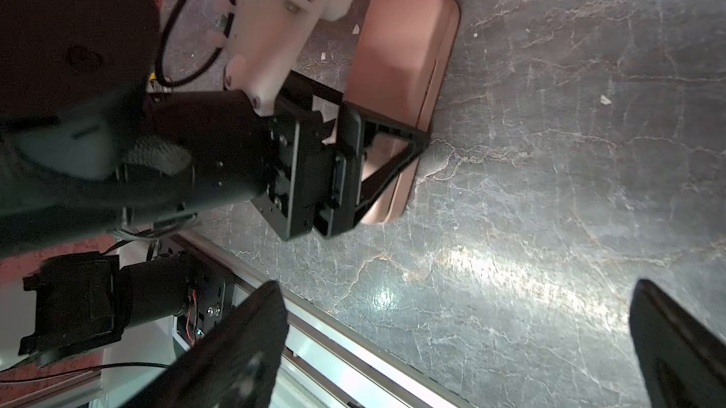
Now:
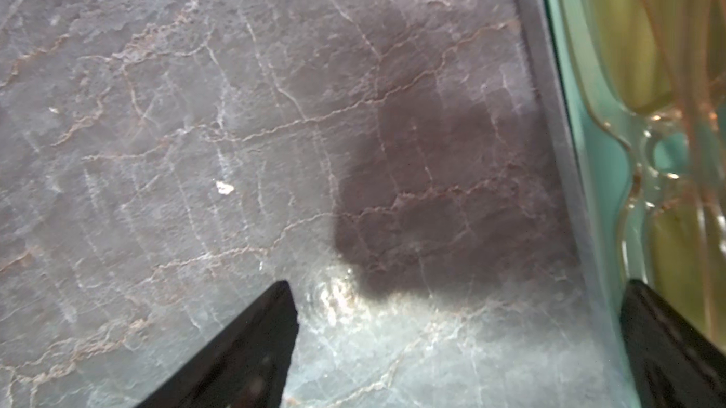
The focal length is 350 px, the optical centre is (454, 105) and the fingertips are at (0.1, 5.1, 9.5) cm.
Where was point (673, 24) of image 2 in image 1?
out of view
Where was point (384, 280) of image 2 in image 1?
[693, 198]
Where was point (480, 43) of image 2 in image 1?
out of view
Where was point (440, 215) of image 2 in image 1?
out of view
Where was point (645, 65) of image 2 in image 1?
out of view
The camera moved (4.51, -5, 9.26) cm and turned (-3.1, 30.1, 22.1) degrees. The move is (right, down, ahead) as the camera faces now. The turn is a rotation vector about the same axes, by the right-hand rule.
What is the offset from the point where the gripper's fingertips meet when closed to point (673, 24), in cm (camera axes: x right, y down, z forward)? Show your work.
In image 1: out of view, so can't triangulate
Depth by eye ≈ 9.8 cm
Right of the camera ≈ 6.1 cm
Down from the camera ≈ -2.1 cm
Offset = (right, down, depth) − fingertips = (6.1, -2.1, 9.8) − (0.1, 5.1, 9.5) = (6.0, -7.2, 0.3) cm
Between the fingers? no
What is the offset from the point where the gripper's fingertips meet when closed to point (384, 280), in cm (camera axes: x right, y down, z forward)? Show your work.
In image 1: (693, 198)
Lens distortion: small
With the camera's turn undone = (693, 198) rotated by (3.1, -30.1, -22.1) degrees = (493, 116)
Shift in y = 116 − 280 = -164 px
Pixels from centre = 116 − 105 = 11 px
Depth = (focal length × move down − pixels from centre × move ahead) ÷ shift = (350 × (-5) − 11 × 9.26) ÷ (-164) = (-1750 − 101.86) ÷ (-164) = -1851.86 ÷ (-164) = 11.3 cm
Right of the camera ≈ -2.3 cm
Down from the camera ≈ 5.3 cm
Offset = (right, down, depth) − fingertips = (-2.3, 5.3, 11.3) − (0.1, 5.1, 9.5) = (-2.4, 0.2, 1.8) cm
Between the fingers? maybe
